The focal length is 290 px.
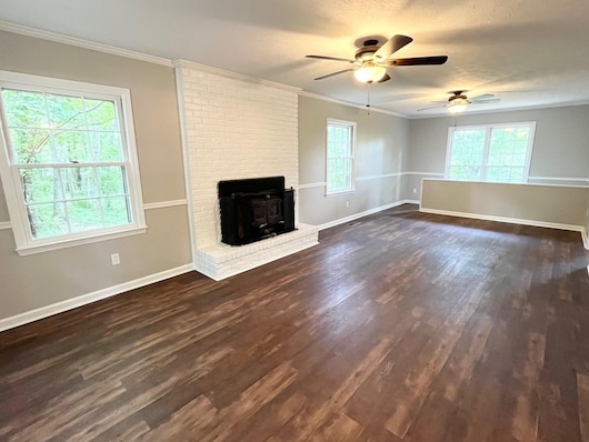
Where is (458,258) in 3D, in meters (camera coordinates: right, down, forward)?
(2.39, 0.54, 4.12)

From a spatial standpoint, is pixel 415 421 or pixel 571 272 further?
pixel 571 272

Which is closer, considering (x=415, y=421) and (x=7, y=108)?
(x=415, y=421)

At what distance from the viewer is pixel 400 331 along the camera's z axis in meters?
2.47

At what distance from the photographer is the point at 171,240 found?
360cm

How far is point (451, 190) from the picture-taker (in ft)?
22.3

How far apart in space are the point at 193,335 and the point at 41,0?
2.68 meters

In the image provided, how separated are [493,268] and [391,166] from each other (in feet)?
15.0

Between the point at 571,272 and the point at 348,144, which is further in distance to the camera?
the point at 348,144

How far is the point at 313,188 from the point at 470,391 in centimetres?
404

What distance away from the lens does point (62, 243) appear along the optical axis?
2.80 m

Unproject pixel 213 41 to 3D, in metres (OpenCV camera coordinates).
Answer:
(-0.75, -1.68, 2.67)

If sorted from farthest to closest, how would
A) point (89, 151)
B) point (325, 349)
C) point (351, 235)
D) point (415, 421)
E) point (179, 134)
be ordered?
1. point (351, 235)
2. point (179, 134)
3. point (89, 151)
4. point (325, 349)
5. point (415, 421)

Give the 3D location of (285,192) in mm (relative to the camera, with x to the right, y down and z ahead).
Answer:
(-139, -440, 4403)

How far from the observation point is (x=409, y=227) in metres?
5.84

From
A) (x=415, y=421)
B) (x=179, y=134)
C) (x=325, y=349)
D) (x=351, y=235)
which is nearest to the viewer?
(x=415, y=421)

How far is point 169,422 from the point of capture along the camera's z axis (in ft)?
5.53

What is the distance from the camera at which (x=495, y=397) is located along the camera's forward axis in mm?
1794

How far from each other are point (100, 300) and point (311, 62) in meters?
3.46

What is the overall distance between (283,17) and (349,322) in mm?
2583

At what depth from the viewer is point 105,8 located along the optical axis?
2074 millimetres

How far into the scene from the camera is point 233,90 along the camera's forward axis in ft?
12.5

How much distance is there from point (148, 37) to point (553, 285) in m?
4.96
